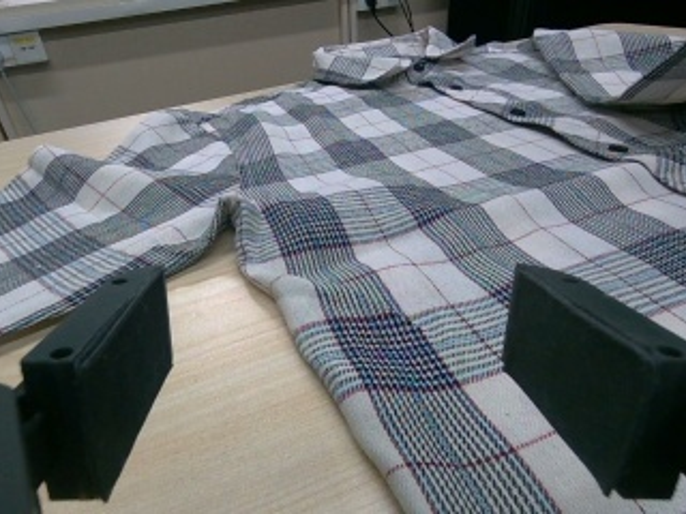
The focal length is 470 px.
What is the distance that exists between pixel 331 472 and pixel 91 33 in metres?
1.58

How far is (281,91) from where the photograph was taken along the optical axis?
1.606 ft

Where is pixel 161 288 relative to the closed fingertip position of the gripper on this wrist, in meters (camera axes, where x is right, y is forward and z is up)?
(-0.037, -0.019, 0.001)

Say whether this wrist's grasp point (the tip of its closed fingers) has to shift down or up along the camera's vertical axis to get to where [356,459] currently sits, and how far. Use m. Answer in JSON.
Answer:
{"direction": "down", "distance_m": 0.053}

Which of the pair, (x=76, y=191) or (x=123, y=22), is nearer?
(x=76, y=191)

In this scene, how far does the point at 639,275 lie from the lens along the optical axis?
206 mm

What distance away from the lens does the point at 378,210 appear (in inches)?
9.60

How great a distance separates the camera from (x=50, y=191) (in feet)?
0.96

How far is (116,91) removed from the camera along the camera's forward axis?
1.43 m

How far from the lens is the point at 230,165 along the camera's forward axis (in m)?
0.32

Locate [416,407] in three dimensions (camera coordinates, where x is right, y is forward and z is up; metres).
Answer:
(0.023, 0.151, -0.048)

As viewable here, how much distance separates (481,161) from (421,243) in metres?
0.11

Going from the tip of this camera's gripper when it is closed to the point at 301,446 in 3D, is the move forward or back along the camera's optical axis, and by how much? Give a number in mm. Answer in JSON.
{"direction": "forward", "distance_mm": 30}

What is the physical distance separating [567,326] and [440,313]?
0.11m

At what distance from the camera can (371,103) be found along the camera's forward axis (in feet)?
1.39

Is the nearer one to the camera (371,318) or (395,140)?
(371,318)

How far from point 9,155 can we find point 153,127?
145 millimetres

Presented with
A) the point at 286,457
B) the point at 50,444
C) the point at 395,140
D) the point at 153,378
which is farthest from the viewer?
the point at 395,140

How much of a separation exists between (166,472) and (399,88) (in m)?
0.41

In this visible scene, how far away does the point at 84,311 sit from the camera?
76 mm

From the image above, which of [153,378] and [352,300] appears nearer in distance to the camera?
[153,378]

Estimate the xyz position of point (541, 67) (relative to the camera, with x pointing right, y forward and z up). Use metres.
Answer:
(0.192, 0.472, 0.185)

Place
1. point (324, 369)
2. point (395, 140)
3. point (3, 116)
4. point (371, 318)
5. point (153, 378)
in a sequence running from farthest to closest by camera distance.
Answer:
point (3, 116) → point (395, 140) → point (371, 318) → point (324, 369) → point (153, 378)

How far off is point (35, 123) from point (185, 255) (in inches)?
59.64

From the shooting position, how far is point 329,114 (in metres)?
0.41

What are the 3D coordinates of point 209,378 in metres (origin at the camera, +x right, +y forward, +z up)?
(-0.050, 0.168, -0.045)

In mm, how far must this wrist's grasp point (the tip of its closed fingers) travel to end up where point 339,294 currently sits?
82
